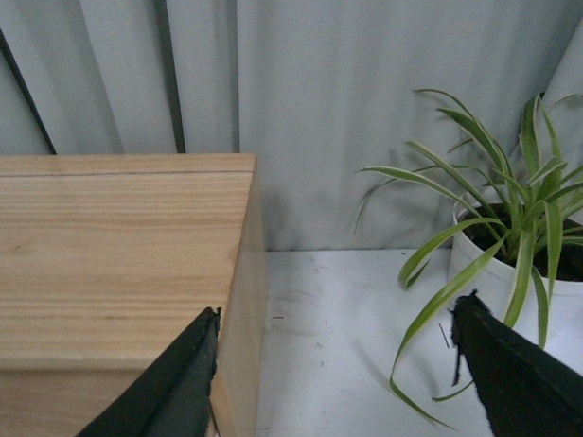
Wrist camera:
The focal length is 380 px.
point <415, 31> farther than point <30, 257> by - 121 millimetres
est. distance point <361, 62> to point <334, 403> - 378 millimetres
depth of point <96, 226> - 313 millimetres
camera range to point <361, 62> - 423 millimetres
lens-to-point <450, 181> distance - 496 millimetres
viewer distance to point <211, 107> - 440 millimetres
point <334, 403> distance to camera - 407 millimetres
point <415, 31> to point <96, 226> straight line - 370 millimetres
